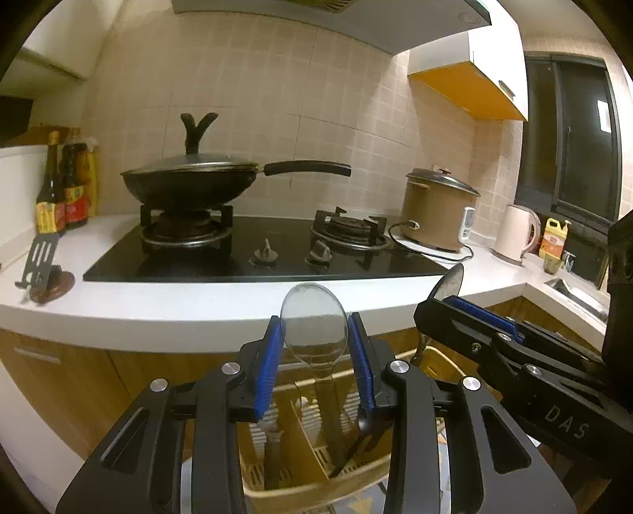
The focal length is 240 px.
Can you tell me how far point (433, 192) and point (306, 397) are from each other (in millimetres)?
707

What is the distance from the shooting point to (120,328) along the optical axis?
0.681 ft

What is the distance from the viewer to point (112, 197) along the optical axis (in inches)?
22.86

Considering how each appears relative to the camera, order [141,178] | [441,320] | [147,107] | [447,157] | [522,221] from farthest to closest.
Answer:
1. [447,157]
2. [522,221]
3. [147,107]
4. [141,178]
5. [441,320]

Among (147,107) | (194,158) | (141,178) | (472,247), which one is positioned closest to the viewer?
(141,178)

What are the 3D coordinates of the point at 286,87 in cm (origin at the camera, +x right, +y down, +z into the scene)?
(-10.1, -58.9, 66.2)

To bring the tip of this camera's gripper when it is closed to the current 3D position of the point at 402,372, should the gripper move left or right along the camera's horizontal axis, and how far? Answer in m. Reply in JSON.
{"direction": "right", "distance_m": 0.030}

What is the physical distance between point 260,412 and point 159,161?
489mm

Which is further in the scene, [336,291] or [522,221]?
[522,221]

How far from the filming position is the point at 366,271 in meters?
0.439

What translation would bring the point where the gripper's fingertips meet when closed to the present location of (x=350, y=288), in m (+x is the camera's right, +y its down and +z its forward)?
(0.054, 0.007, 0.246)

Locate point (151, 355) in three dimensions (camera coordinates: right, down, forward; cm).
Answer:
(-21.4, 12.1, 24.6)

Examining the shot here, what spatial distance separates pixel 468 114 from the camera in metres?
0.940

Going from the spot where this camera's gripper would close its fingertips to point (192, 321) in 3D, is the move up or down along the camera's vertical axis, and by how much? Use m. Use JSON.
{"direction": "down", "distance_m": 0.030}

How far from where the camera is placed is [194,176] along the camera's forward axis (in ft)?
1.151

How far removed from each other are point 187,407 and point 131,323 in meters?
0.229

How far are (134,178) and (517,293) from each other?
1014 millimetres

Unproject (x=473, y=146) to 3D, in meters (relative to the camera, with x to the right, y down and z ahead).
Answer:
(0.863, -0.636, 1.026)

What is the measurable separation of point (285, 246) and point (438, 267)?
36.2 centimetres

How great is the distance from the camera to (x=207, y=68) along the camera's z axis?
54.1 cm

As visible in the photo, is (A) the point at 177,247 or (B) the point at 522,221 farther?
(B) the point at 522,221

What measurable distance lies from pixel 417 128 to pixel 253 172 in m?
0.828

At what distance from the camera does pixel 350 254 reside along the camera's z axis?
20.28 inches

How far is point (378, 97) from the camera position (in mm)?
778

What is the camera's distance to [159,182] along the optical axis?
336 mm

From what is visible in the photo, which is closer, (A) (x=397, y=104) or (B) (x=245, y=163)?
(B) (x=245, y=163)

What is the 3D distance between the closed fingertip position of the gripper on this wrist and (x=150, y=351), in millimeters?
237
